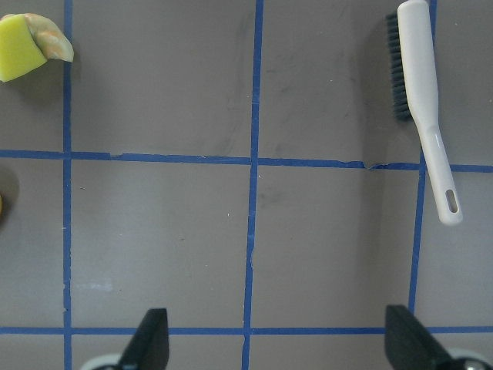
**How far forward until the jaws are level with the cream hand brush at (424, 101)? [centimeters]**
~29.0 centimeters.

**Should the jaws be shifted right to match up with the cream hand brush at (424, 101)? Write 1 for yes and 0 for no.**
1

